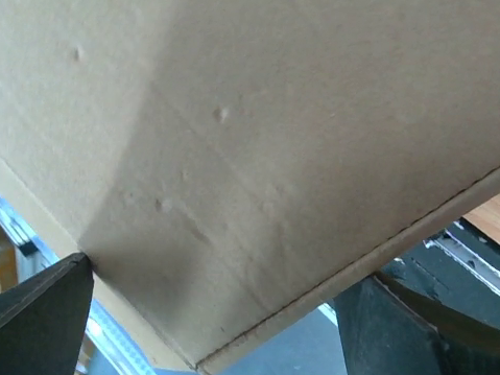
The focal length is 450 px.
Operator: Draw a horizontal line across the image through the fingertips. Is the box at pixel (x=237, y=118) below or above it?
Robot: above
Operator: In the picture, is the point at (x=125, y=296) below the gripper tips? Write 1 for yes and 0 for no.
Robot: 1
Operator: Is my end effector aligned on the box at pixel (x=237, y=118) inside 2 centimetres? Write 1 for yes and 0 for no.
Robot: 0
